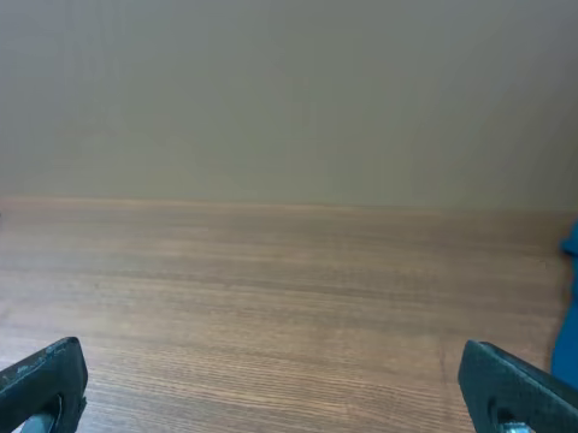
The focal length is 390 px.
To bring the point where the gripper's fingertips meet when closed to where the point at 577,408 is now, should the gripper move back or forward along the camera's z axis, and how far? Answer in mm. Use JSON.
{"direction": "back", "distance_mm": 32}

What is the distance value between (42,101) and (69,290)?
36.3cm

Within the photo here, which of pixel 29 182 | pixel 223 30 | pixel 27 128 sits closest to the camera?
pixel 223 30

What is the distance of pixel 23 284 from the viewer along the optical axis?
458 mm

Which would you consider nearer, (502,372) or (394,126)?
(502,372)

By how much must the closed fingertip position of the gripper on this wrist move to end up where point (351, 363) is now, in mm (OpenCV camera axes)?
(55, 91, 239)

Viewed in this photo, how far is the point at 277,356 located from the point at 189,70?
1.396 ft

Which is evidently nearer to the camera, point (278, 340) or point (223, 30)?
point (278, 340)

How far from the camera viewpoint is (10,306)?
422mm

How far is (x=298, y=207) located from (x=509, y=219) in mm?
309

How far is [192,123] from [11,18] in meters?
0.307

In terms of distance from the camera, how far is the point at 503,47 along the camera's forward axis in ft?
1.605

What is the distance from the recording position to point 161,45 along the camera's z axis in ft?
1.819

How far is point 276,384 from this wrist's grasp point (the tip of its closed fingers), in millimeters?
244

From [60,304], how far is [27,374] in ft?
1.342

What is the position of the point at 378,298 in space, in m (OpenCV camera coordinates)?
(0.094, 0.086, 0.410)

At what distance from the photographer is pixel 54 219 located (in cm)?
62.2

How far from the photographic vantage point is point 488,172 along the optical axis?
56.9 centimetres

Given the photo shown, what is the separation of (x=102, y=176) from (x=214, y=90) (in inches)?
10.55

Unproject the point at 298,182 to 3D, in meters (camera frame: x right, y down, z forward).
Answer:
(0.014, -0.055, 0.625)

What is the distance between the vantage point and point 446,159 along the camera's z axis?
569 mm

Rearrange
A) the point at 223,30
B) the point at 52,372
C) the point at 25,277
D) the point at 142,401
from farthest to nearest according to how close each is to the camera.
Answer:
1. the point at 223,30
2. the point at 25,277
3. the point at 142,401
4. the point at 52,372

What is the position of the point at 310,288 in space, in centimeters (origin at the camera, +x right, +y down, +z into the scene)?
(2.3, 7.9, 43.2)

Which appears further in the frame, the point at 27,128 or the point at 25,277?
the point at 27,128

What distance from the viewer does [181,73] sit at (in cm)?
57.0

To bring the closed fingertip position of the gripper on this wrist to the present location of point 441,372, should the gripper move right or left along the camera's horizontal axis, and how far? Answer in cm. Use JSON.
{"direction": "right", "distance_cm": 12.7}

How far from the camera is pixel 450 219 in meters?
0.567
